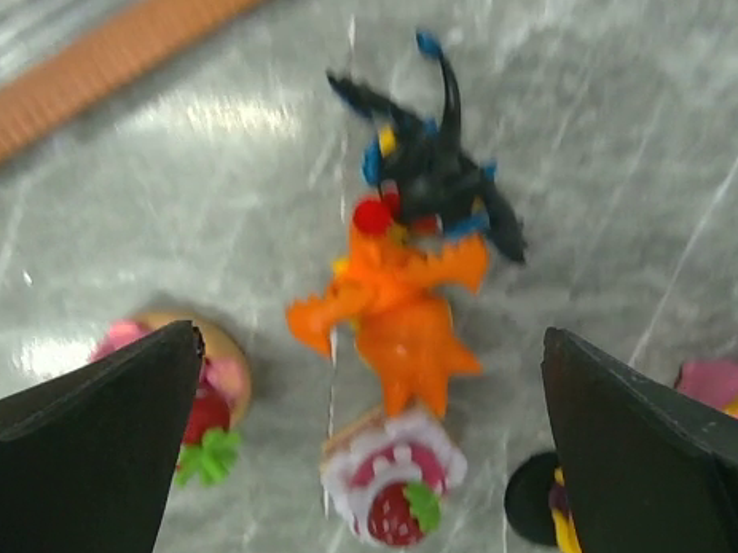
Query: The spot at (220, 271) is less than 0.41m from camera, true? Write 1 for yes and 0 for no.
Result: 1
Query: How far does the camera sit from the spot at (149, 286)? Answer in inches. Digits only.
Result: 10.1
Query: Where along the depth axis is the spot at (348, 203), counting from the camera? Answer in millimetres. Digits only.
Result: 255
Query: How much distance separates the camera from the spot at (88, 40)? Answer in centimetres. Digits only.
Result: 22.1
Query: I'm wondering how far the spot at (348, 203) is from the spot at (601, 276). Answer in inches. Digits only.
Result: 4.4
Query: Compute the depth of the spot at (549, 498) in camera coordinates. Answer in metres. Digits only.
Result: 0.268
